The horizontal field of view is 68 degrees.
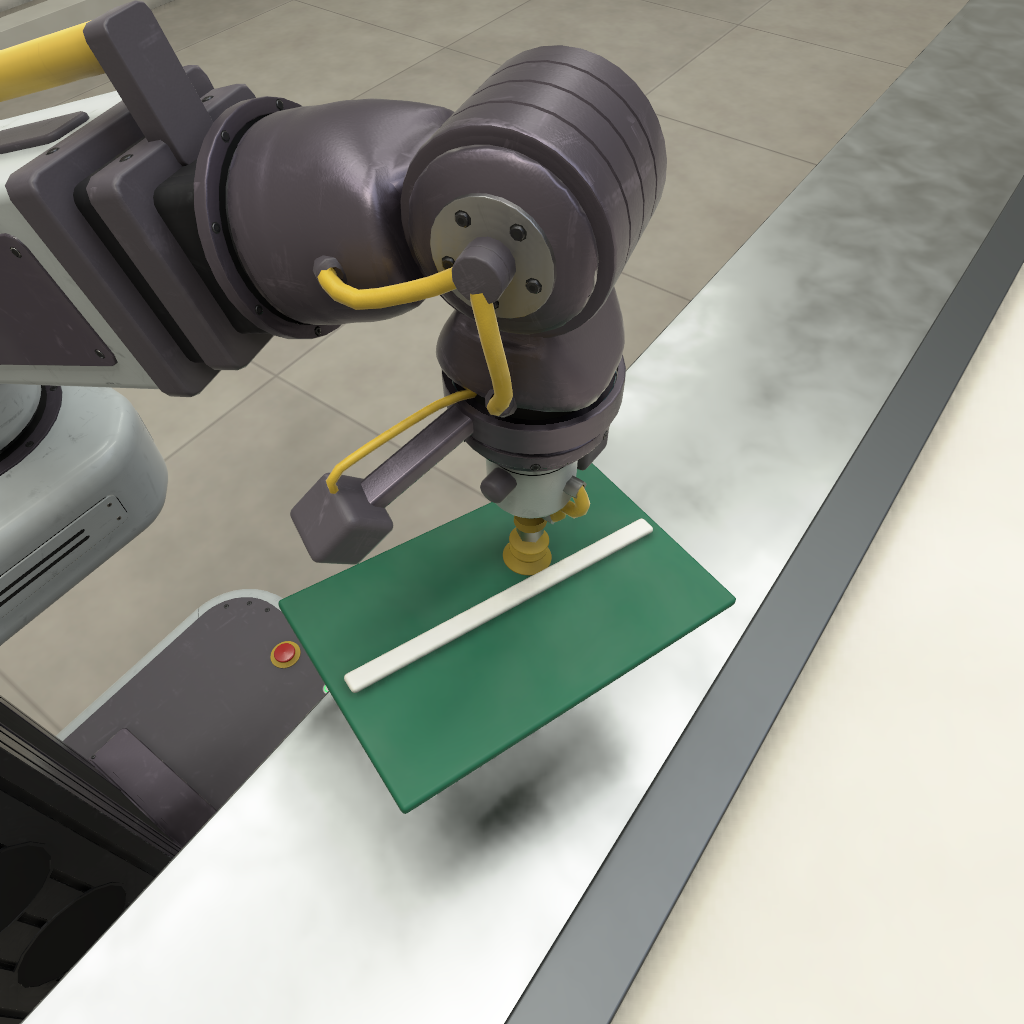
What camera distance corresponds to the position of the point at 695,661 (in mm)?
522

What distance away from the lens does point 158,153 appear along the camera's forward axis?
25.9 centimetres

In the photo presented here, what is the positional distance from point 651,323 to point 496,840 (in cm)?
182.9

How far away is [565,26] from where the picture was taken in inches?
129.36

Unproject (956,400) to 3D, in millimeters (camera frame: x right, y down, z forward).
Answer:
(362, -91, 617)

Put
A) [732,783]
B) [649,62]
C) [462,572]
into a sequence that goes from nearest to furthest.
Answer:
[462,572], [732,783], [649,62]

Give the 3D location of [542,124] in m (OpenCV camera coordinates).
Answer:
(0.008, -0.100, 0.195)

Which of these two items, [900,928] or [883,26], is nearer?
[900,928]

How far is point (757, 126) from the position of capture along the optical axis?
2743mm

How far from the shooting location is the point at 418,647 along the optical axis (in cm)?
34.1

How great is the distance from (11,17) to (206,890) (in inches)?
155.73

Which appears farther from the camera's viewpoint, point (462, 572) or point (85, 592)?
point (85, 592)

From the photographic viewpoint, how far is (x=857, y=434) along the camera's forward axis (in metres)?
0.65

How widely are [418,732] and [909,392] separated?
48.2 cm

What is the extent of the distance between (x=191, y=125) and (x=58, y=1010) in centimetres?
44.3

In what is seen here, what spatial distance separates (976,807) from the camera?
425 millimetres

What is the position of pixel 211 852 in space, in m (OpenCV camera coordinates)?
(-0.179, 0.202, 0.451)

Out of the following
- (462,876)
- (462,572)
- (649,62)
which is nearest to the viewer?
(462,572)

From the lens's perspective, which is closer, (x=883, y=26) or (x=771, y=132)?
(x=771, y=132)

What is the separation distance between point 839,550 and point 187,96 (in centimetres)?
44.2

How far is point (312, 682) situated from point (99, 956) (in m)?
0.78

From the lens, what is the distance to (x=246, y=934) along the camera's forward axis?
1.394 ft

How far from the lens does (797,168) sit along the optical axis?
256.7 cm
